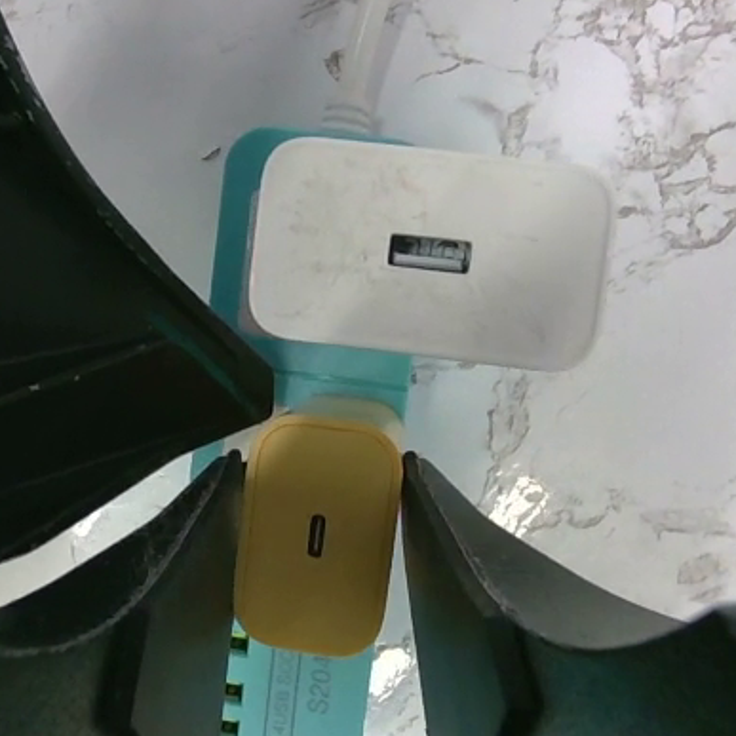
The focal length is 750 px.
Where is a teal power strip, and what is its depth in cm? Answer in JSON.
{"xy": [291, 704], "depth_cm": 17.7}
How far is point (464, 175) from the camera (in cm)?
11.2
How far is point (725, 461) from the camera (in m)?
0.195
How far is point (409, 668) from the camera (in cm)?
20.6
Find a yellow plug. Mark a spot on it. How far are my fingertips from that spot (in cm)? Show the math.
Where the fingertips would meet: pixel (319, 477), depth ≈ 14.9 cm
Yellow plug: pixel (322, 489), depth ≈ 13.0 cm
Ahead = object depth − fingertip depth = 13.0 − 14.9 = -1.9 cm
Right of the fingertips ≈ 0.1 cm
Down from the fingertips ≈ 0.0 cm
Total distance = √(ahead² + right² + down²) = √((-1.9)² + 0.1² + 0.0²) = 1.9 cm
